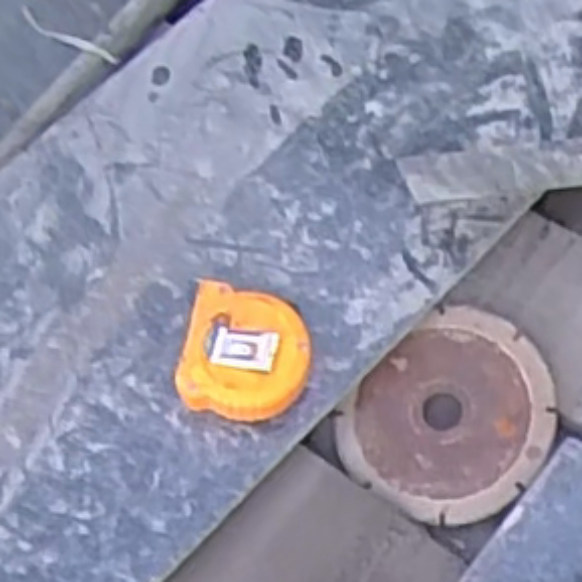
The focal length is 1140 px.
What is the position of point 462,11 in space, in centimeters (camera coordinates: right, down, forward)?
(9.2, -15.1, 62.2)

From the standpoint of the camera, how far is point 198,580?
1.708 feet

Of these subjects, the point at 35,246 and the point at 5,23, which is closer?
the point at 35,246

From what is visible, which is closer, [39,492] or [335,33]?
[39,492]

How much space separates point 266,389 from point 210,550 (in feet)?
0.268

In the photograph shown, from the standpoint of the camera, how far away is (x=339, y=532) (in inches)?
20.91

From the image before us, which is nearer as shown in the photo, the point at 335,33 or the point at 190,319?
the point at 190,319

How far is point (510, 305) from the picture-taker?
1.868 feet

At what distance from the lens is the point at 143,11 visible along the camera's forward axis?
2.037 ft

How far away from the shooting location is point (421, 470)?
0.546 metres

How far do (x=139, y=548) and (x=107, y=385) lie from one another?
0.079 m

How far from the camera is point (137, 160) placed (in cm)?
58.5

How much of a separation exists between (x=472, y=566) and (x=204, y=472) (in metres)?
0.128

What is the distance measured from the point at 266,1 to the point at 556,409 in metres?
0.266

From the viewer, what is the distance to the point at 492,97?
1.976ft

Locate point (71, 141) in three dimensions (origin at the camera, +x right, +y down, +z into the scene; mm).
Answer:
(-112, -76, 589)

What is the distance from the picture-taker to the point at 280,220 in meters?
0.573

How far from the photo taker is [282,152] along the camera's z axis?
1.925 feet

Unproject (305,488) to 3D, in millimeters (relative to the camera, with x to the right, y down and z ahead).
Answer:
(7, 94, 539)

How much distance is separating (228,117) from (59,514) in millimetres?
218

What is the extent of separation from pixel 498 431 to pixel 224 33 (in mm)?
253
